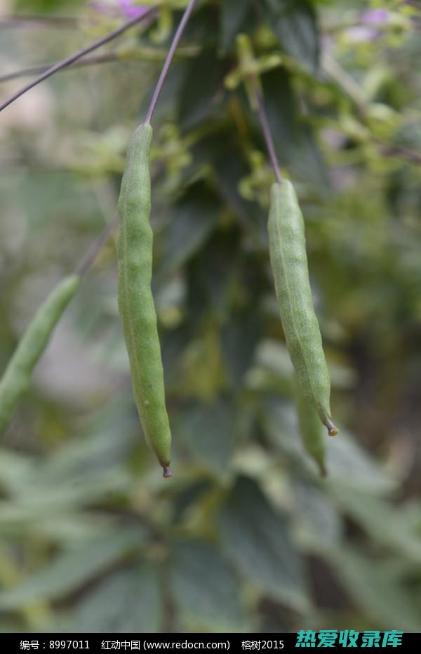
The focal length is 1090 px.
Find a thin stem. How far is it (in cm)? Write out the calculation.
Pixel: (267, 135)
Edges: (256, 85), (279, 183)
Span in pixels = √((279 - 256)² + (183 - 85)²) = 101 px
True span ≈ 2.0 cm
Distance from the camera = focal length · true span / span in pixels = 1090 · 2.0 / 101 = 21.6 cm
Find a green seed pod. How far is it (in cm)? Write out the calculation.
Pixel: (142, 297)
Edges: (134, 134), (165, 476)
Span in pixels = √((165 - 134)² + (476 - 134)²) = 343 px
True span ≈ 5.9 cm
Distance from the camera = focal length · true span / span in pixels = 1090 · 5.9 / 343 = 18.7 cm
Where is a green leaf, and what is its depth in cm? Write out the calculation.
Pixel: (262, 544)
Edges: (233, 488), (299, 610)
Span in pixels = √((299 - 233)² + (610 - 488)²) = 139 px
True span ≈ 4.0 cm
Distance from the camera = focal length · true span / span in pixels = 1090 · 4.0 / 139 = 31.4 cm
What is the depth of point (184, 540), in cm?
32.7
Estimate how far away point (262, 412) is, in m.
0.327
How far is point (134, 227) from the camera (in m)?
0.186
